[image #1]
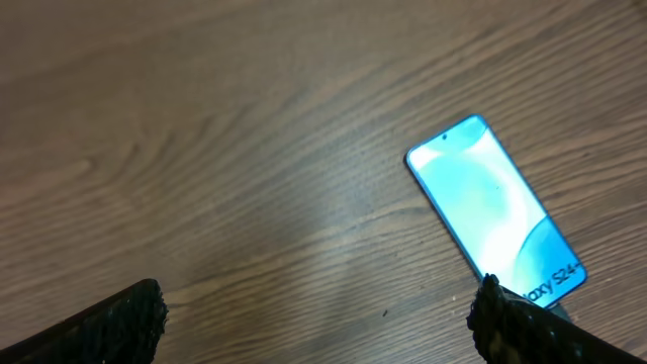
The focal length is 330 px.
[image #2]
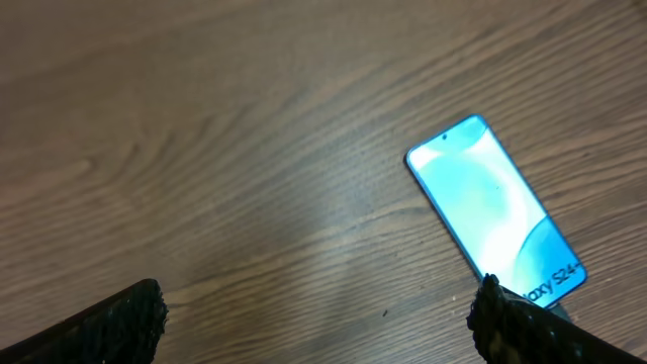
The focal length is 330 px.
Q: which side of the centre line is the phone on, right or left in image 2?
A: Right.
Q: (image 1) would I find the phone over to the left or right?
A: Right.
